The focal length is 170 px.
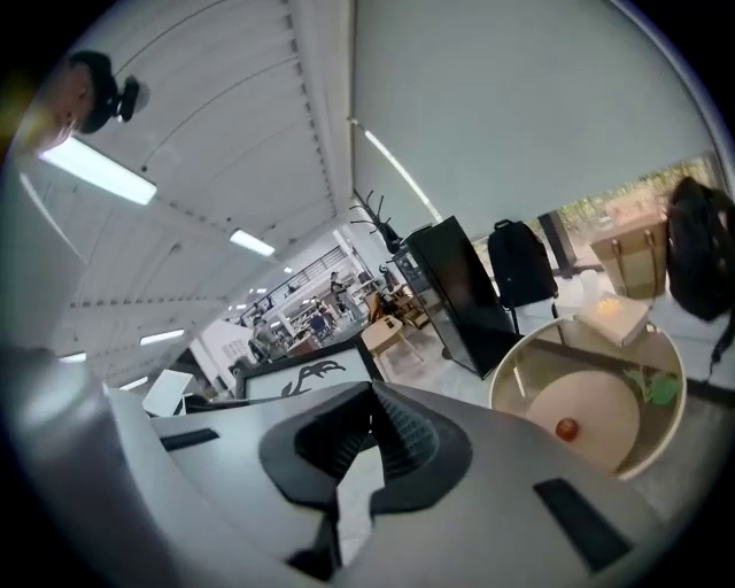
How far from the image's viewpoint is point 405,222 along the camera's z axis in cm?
216.3

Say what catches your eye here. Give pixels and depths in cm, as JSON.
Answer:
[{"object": "table", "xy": [497, 389], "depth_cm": 51.3}]

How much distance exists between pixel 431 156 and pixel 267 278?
463.3cm

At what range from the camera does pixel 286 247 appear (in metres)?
4.102

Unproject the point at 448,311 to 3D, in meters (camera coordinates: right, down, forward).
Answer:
(0.506, 0.107, 1.078)

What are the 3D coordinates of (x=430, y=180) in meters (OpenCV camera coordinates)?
(0.528, -1.026, 1.346)

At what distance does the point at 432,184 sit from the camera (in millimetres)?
1355

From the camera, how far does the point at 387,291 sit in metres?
3.393

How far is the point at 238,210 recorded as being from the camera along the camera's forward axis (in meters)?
2.176

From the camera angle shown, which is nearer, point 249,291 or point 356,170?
point 356,170

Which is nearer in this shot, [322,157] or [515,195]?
[515,195]

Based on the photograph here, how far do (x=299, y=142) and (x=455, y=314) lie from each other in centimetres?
279.1

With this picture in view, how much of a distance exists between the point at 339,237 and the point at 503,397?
473.1cm

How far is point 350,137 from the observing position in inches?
70.71

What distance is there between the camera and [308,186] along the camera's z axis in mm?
2759

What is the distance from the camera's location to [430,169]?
4.116ft

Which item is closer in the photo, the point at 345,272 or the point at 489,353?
the point at 489,353

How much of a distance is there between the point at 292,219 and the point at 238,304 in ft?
10.116
